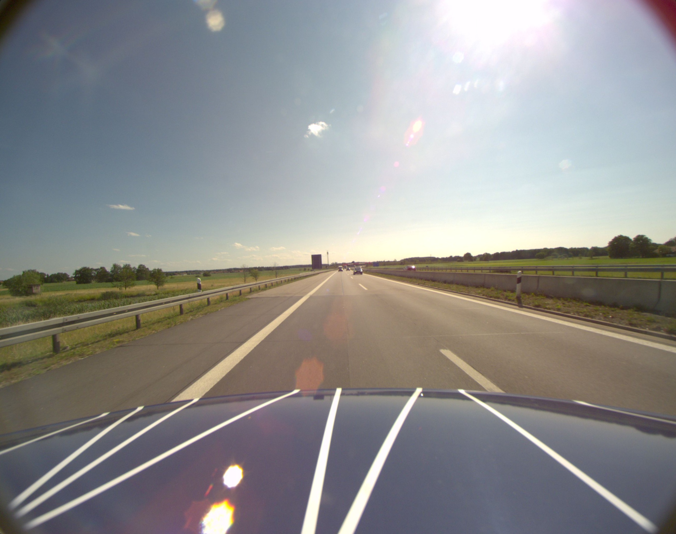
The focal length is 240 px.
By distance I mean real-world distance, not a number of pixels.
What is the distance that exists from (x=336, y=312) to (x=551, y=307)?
716 cm

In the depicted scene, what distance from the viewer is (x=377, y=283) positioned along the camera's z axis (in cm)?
2330

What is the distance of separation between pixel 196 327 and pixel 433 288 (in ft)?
46.9

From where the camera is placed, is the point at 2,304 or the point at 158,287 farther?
the point at 158,287

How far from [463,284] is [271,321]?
12471 mm

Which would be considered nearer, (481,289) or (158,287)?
(481,289)

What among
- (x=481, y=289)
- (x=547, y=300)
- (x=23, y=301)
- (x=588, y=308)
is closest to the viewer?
(x=588, y=308)

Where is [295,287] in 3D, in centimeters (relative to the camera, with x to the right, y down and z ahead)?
(-391, 157, 2099)

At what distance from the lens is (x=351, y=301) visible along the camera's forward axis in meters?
11.4

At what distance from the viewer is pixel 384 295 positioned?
1365 cm

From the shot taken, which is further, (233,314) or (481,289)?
(481,289)

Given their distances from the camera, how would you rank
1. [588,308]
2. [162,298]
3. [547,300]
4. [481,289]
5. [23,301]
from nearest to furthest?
[588,308], [547,300], [481,289], [162,298], [23,301]

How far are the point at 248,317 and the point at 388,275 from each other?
1206 inches

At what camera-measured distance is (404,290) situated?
52.7 feet

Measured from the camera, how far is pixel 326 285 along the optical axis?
22.6 metres

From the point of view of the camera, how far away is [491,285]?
12323mm

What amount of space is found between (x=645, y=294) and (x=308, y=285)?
20561 mm

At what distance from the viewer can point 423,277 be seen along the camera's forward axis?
22.5m

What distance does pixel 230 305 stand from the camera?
37.1ft

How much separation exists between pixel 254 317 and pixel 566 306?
10368mm

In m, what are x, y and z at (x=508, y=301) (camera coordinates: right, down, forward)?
(6.76, 1.26, 9.48)

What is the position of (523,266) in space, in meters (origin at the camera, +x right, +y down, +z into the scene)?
(21.29, -0.34, 27.43)

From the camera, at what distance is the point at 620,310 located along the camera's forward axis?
6.50 meters
